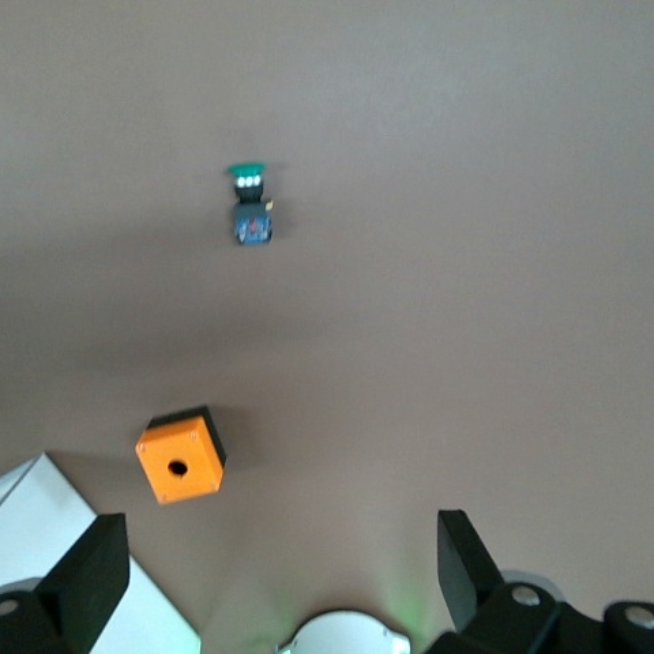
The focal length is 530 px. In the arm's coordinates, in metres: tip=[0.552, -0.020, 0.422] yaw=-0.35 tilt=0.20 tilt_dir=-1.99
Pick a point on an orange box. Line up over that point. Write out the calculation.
Orange box: at (180, 450)
Where the gripper would land: (309, 262)
Offset right in the image ≈ -0.142 m
Offset up in the image ≈ -0.194 m
Image right, in the arm's axes = (cos(yaw), sin(yaw)) = (cos(-0.35), sin(-0.35)) = (0.939, -0.343)
Image up, in the arm's axes = (-sin(yaw), cos(yaw)) = (0.343, 0.939)
Move = offset right * image right + offset up * image up = -0.142 * (0.939, -0.343) + (-0.194) * (0.343, 0.939) = (-0.200, -0.133) m
Target = tip + move = (0.552, -0.020) + (-0.200, -0.133) = (0.352, -0.153) m
Distance to move = sqrt((-0.200)^2 + (-0.133)^2) = 0.240 m
Lined up before moving (within 0.02 m)? 0.240 >= 0.02, so no
